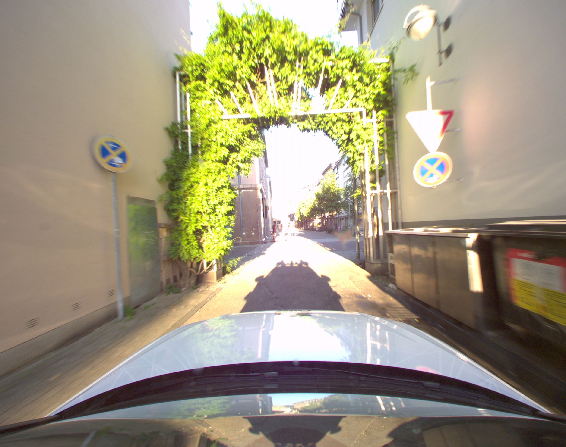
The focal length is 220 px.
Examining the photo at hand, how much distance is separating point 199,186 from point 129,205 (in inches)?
71.8

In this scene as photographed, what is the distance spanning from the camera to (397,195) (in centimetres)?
623

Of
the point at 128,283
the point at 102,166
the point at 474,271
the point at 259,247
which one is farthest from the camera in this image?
the point at 259,247

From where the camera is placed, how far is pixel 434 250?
12.1 ft

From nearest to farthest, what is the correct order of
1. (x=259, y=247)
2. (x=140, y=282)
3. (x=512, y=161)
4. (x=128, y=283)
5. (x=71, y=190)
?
1. (x=512, y=161)
2. (x=71, y=190)
3. (x=128, y=283)
4. (x=140, y=282)
5. (x=259, y=247)

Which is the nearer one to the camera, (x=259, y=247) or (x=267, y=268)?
(x=267, y=268)

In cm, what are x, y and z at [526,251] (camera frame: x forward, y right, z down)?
(211, 237, 27)

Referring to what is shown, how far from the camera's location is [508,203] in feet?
10.1

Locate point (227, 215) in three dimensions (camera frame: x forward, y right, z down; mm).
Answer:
(6392, -1555, -208)

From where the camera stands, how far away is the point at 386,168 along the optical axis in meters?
6.22

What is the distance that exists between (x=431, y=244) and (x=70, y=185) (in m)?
5.41

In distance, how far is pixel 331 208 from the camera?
1526 inches

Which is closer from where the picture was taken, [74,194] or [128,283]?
[74,194]

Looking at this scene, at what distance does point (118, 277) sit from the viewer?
13.1 ft

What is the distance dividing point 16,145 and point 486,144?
6.25 metres

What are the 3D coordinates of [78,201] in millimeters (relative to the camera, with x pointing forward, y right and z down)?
(3406, -3002, -311)

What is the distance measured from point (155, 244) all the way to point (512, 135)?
22.5ft

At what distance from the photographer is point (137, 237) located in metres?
4.61

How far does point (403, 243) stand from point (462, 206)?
1.18 metres

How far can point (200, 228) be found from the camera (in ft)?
20.6

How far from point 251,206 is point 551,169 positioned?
1923 cm

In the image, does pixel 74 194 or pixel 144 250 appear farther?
pixel 144 250

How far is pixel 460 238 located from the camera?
2838 millimetres
